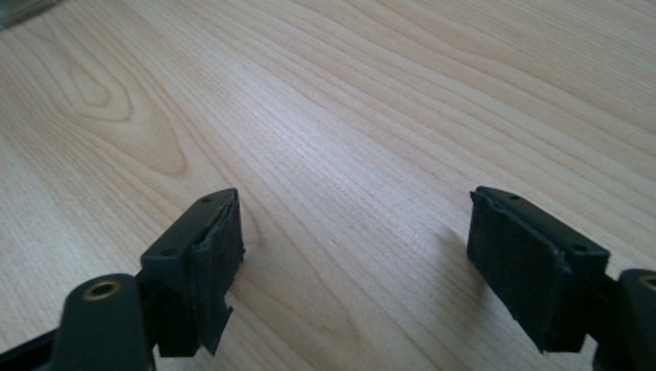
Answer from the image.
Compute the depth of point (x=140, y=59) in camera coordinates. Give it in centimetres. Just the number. 15.1
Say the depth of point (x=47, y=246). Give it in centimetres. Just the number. 10.8
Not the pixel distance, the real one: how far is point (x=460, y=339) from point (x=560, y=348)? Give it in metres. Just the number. 0.034
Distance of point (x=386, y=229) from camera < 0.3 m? yes
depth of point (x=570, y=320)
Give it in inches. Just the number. 2.4
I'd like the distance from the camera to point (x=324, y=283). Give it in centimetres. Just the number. 10.1
